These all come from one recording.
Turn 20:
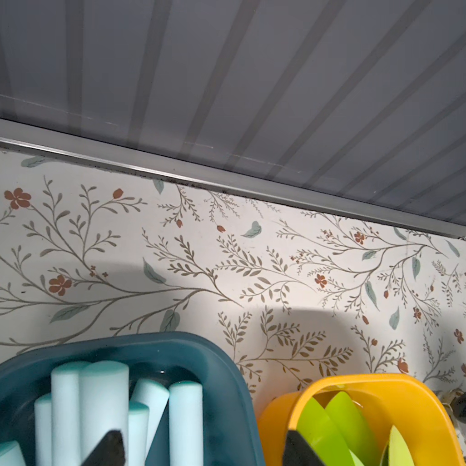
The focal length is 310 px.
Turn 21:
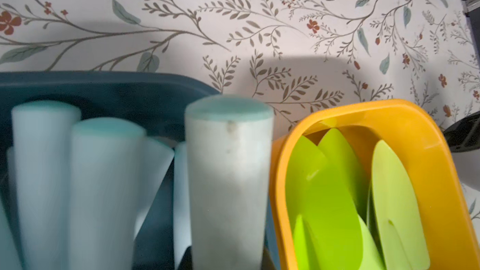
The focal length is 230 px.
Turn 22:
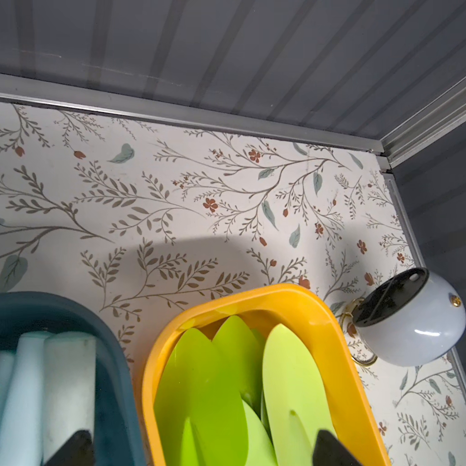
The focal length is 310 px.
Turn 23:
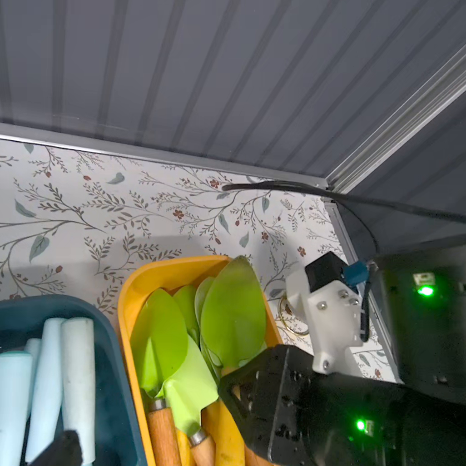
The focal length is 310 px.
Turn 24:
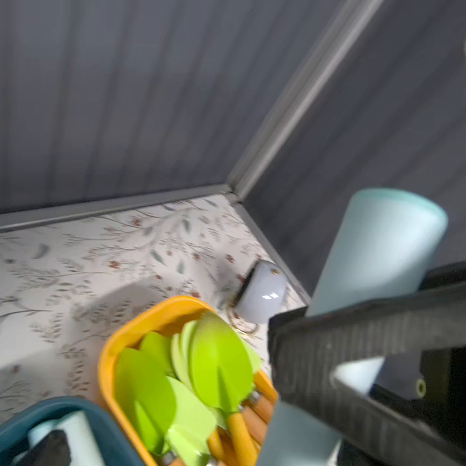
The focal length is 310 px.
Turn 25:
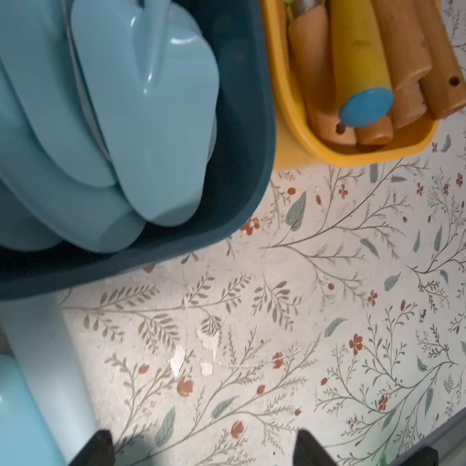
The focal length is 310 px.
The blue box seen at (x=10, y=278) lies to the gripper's left.
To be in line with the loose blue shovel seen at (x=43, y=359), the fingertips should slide 7.7cm to the left.
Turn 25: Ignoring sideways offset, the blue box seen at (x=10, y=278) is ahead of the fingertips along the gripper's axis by 2.7cm.
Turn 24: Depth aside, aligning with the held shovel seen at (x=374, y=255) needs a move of 4.0cm to the right and 5.9cm up.
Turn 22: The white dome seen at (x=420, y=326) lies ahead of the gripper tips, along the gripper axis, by 14.5cm.
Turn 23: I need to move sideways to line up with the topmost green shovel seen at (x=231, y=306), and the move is 3.1cm to the right.
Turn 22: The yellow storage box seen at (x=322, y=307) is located 17.2cm from the end effector's fingertips.
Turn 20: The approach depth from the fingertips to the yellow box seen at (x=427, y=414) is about 11.5cm.
